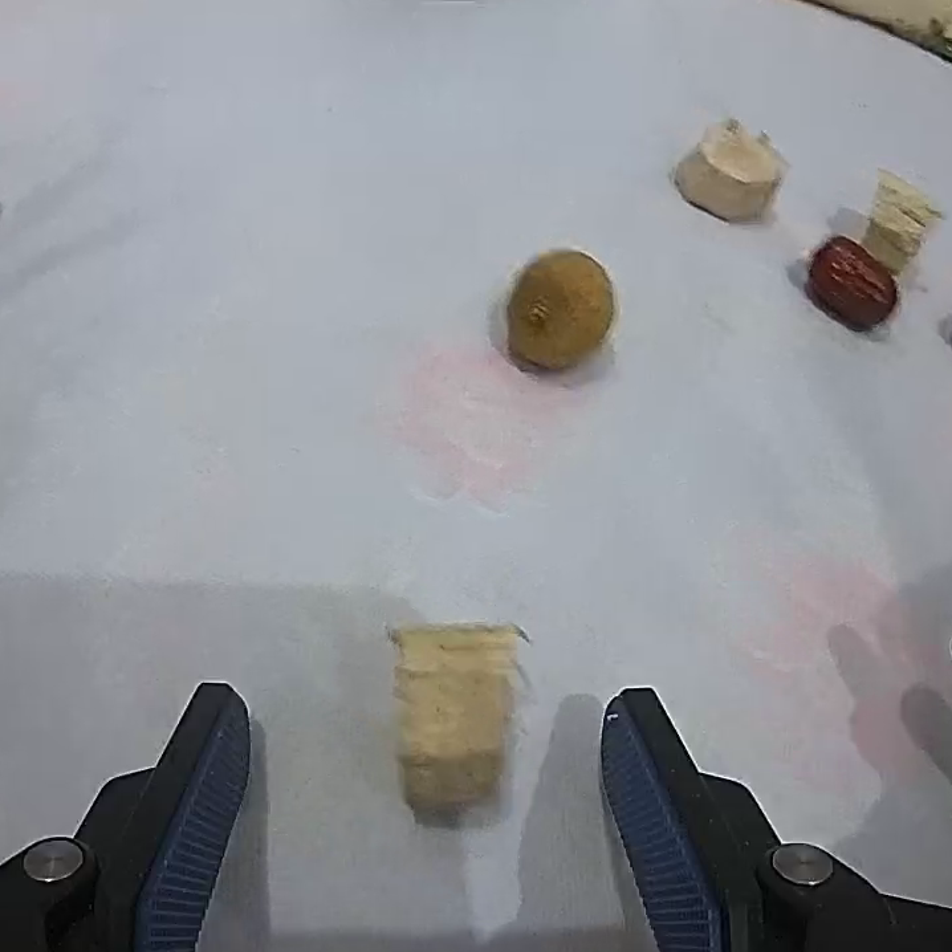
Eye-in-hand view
Operator: A crop window starts centred on the image; to bring it closer to the dark red jujube, should it slide left or right?
Robot: Right.
Operator: Does a rightward nudge carry the dark red jujube toward the centre or away from the centre of the image?
Robot: Away from the centre.
